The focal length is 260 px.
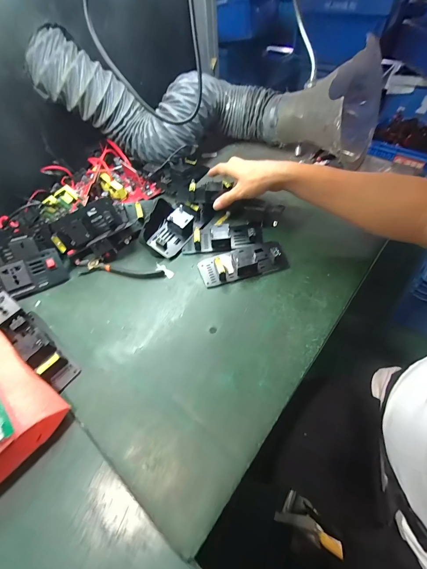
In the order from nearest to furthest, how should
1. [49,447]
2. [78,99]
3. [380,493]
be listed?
[49,447] < [380,493] < [78,99]

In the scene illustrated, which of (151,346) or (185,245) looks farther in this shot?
(185,245)

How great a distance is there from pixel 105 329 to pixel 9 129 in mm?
454

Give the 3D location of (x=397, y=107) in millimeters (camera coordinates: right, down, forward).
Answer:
(1109, -1064, 1592)

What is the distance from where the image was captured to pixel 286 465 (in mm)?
407

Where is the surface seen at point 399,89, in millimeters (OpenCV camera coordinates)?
(1104, -1161, 1573)

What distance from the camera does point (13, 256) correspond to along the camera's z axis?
0.450m

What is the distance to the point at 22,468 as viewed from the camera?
0.964ft

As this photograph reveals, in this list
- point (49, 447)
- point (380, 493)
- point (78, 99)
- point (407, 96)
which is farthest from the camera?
point (407, 96)

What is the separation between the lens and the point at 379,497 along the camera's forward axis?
360mm

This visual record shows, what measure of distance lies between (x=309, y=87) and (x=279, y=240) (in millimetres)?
354

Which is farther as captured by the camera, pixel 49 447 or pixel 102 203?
pixel 102 203

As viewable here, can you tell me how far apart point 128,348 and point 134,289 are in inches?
3.92

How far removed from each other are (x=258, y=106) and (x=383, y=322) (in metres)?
1.002

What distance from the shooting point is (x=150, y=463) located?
0.292 m

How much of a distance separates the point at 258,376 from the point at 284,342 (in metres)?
0.060

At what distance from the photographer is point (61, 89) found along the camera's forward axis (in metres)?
0.481

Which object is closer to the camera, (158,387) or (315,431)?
(158,387)

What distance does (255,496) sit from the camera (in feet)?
2.711

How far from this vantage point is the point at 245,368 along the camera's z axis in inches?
13.42

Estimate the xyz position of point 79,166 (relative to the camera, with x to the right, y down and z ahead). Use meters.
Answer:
(-0.317, -0.278, 0.624)

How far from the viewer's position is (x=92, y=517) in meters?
0.264

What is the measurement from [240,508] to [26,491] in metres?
0.740
